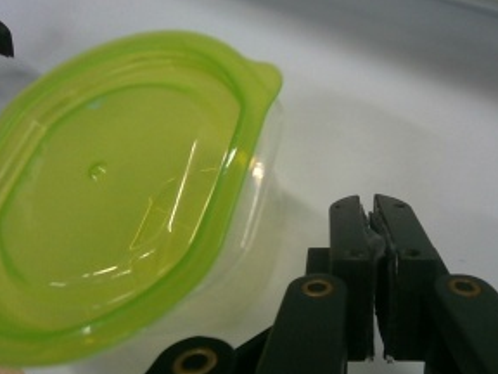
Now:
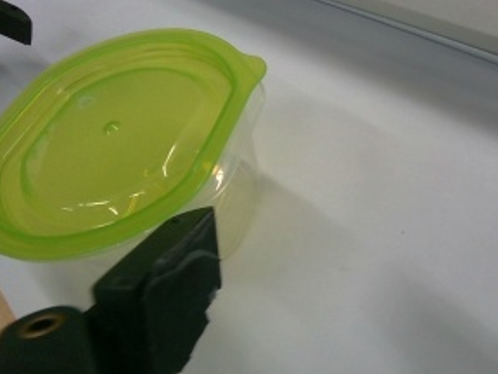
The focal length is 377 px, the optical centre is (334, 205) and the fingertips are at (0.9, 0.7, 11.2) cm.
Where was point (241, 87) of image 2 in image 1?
[252, 107]
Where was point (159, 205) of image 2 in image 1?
[182, 270]
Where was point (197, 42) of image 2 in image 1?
[191, 47]
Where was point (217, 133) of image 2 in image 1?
[230, 169]
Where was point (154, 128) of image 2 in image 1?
[149, 167]
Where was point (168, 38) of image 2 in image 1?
[154, 45]
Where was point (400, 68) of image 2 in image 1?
[434, 47]
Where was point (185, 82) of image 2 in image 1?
[179, 99]
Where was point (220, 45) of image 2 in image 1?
[220, 50]
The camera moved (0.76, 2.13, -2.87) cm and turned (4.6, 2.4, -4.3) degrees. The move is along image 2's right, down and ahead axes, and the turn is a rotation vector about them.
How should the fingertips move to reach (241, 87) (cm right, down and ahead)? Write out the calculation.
Match in image 1: (252, 107)
Lens distortion: small
Corrected for the turn = (252, 107) rotated by (-4.6, -2.4, 4.3) degrees = (243, 132)
Parallax in y = 132 - 87 = 45 px
Pixels from centre = 132 - 205 = -73 px
Depth = (focal length × move down - pixels from centre × move ahead) / parallax = (377 × 2.13 - (-73) × (-2.87)) / 45 = (803.01 - 209.51) / 45 = 593.5 / 45 = 13.2 cm
Right of the camera = (x - centre x) × depth / focal length = (241 - 334) × 13.2 / 377 = -3.3 cm
Down from the camera = (y - centre y) × depth / focal length = (87 - 205) × 13.2 / 377 = -4.1 cm
Offset = (right, down, depth) - fingertips = (-3.3, -4.1, 13.2) - (0.9, 0.7, 11.2) = (-4.2, -4.8, 2.0) cm
Would closing now pinch that exact spot? no
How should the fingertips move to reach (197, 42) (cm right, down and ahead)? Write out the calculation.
Match in image 1: (191, 47)
Lens distortion: small
Corrected for the turn = (191, 47) rotated by (-4.6, -2.4, 4.3) degrees = (188, 69)
Parallax in y = 69 - 42 = 27 px
Pixels from centre = 69 - 205 = -136 px
Depth = (focal length × move down - pixels from centre × move ahead) / parallax = (377 × 2.13 - (-136) × (-2.87)) / 27 = (803.01 - 390.32) / 27 = 412.69 / 27 = 15.3 cm
Right of the camera = (x - centre x) × depth / focal length = (197 - 334) × 15.3 / 377 = -5.6 cm
Down from the camera = (y - centre y) × depth / focal length = (42 - 205) × 15.3 / 377 = -6.6 cm
Offset = (right, down, depth) - fingertips = (-5.6, -6.6, 15.3) - (0.9, 0.7, 11.2) = (-6.5, -7.3, 4.1) cm
Would closing now pinch that exact spot? no
